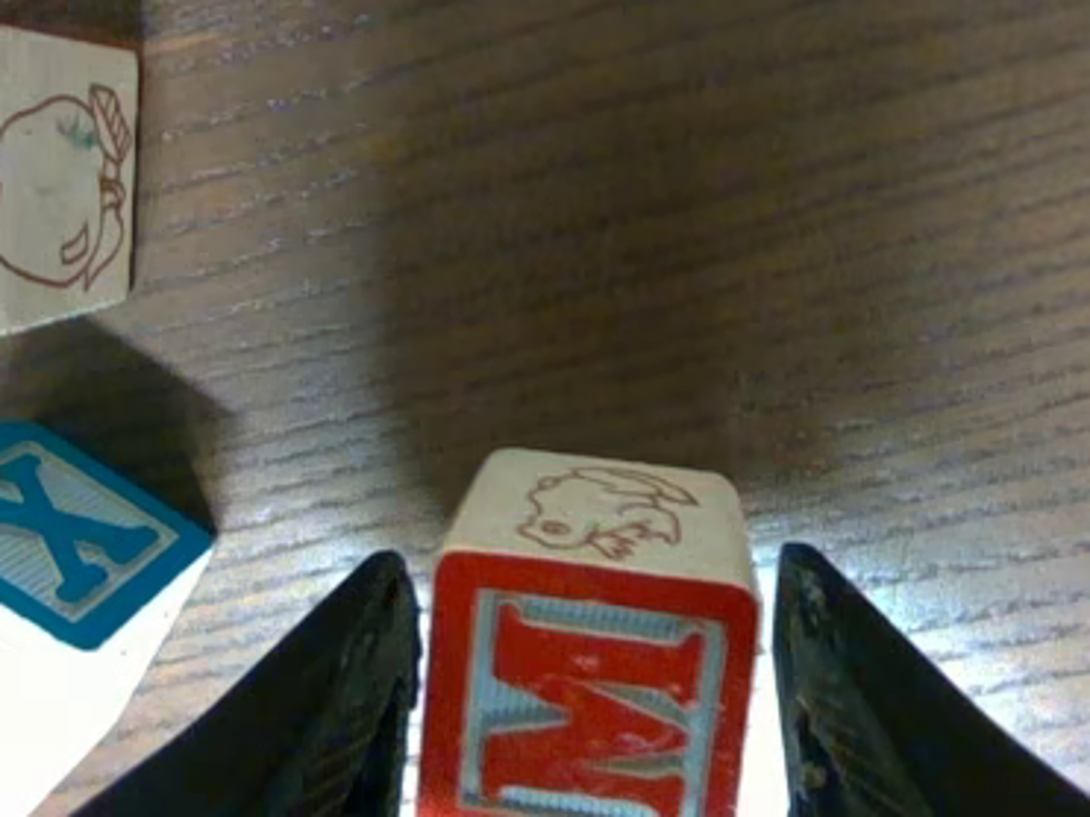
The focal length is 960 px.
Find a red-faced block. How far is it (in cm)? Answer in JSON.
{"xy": [594, 580], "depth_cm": 8.3}
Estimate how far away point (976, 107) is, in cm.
10.6
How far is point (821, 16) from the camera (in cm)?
10.6
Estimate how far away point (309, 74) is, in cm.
11.2
